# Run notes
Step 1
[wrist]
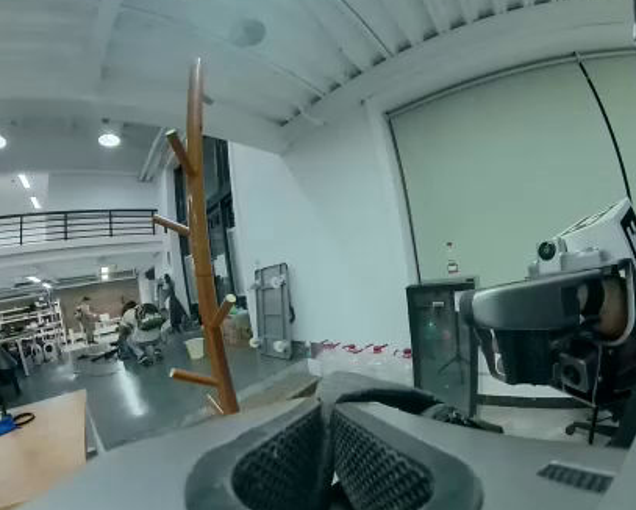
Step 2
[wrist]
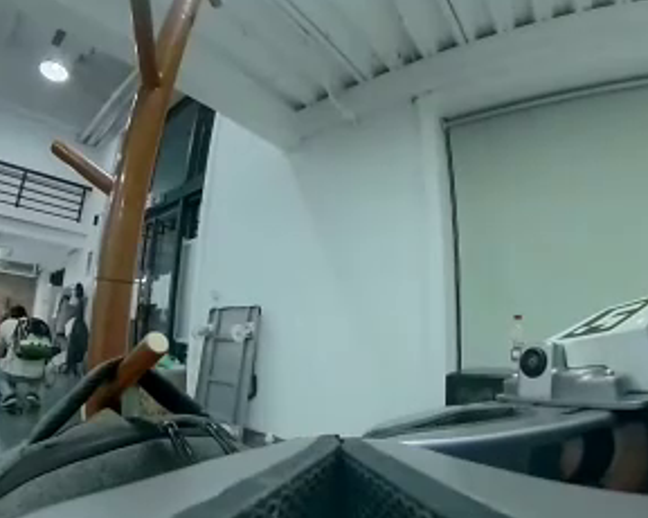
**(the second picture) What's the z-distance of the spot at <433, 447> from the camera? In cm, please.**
11

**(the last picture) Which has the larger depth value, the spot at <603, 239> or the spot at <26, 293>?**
spot at <26, 293>

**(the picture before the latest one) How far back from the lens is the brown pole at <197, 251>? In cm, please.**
39

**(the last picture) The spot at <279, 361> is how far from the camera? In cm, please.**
229

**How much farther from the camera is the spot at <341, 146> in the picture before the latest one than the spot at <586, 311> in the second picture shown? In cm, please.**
80

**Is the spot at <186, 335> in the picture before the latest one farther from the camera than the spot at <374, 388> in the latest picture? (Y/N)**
Y

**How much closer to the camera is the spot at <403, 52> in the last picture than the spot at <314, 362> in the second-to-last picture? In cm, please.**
32

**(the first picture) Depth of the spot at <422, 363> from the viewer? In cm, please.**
123

